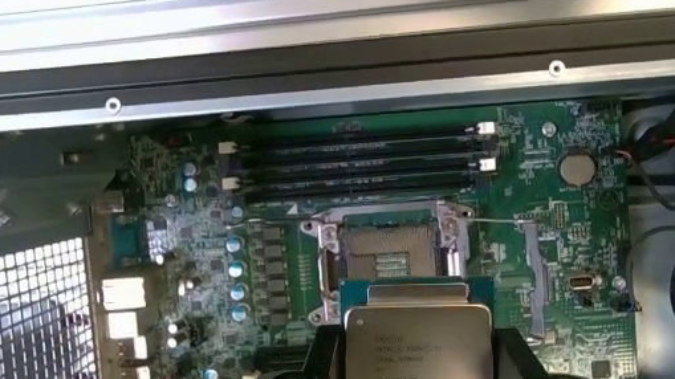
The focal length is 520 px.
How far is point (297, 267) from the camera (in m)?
0.316
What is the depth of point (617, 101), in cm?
30.9
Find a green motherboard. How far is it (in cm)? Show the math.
Pixel: (242, 194)
Edge pixels: (163, 265), (627, 250)
Apparent size = sqrt((627 - 163)^2 + (265 - 250)^2) = 464 px
True size: about 28.1 cm
Distance from the camera = focal length * true size / apparent size = 520 * 28.1 / 464 = 31.5 cm
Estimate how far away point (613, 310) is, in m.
0.312
